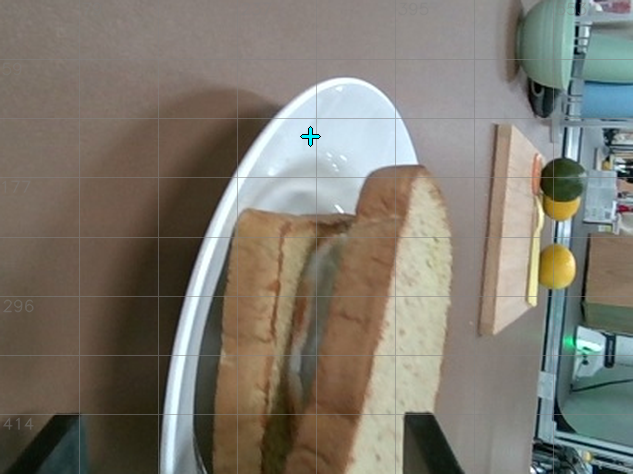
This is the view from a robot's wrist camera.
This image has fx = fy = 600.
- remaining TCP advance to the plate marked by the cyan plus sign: 7.2 cm
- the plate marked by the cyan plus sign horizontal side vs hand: right
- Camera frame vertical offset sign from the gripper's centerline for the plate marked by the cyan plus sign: up
